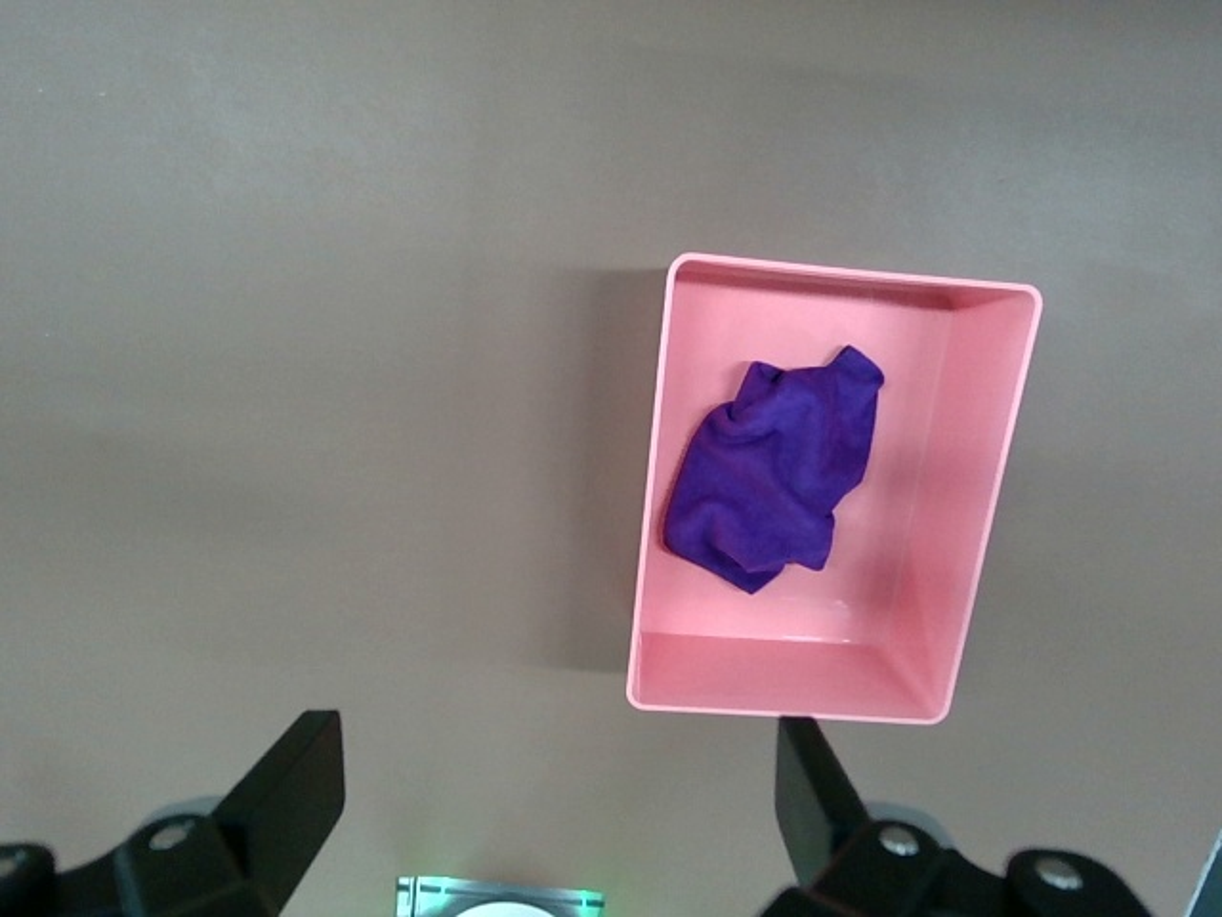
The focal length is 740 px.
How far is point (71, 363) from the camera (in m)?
0.56
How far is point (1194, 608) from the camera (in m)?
0.63
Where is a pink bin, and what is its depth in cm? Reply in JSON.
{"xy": [850, 640], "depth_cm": 63.2}
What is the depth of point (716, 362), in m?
0.57
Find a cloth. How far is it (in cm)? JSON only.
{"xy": [778, 453], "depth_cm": 55.3}
